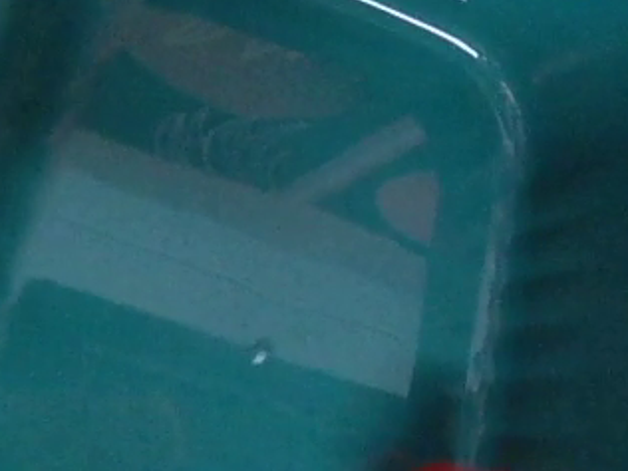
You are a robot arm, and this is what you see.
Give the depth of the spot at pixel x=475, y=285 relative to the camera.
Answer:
approx. 24 cm
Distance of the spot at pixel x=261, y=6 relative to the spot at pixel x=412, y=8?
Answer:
approx. 4 cm
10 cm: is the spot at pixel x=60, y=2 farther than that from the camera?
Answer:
yes
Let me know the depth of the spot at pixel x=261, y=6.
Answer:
approx. 22 cm
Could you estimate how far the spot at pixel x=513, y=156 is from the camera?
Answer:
approx. 24 cm
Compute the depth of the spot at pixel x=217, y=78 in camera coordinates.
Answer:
approx. 22 cm
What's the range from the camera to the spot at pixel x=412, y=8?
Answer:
approx. 23 cm
